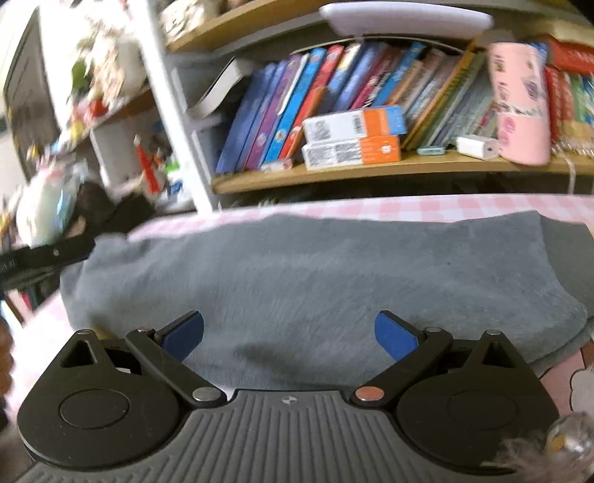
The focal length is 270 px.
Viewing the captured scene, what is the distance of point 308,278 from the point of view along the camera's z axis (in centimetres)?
21.2

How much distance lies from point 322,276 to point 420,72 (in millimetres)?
346

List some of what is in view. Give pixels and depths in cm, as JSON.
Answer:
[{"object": "soft grey fleece garment", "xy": [316, 275], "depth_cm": 21.2}]

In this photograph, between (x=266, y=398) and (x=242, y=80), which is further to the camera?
(x=242, y=80)

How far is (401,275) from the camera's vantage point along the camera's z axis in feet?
0.604

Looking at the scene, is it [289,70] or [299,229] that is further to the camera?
[289,70]

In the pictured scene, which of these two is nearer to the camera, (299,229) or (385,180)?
(299,229)

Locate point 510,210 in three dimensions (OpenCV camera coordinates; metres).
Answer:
(0.263, -0.043, 0.246)

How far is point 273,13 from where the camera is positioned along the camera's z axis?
1.063 feet

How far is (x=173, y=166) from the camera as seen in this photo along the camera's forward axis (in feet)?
1.862

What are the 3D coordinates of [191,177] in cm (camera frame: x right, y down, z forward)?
(-17.3, -12.6, 47.5)

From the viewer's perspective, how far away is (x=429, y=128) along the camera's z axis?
1.165 ft

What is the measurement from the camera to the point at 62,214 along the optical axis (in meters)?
0.433

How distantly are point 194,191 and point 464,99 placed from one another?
0.488 m

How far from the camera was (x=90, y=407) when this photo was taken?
0.042m

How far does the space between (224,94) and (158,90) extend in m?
0.123

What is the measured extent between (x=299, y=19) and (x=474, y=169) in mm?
377

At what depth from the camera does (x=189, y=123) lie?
441 millimetres
